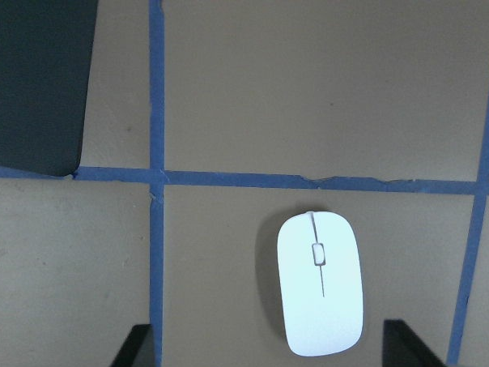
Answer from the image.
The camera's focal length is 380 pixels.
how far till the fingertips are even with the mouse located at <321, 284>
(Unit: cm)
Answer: 9.9 centimeters
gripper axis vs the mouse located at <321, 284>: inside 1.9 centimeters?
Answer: no
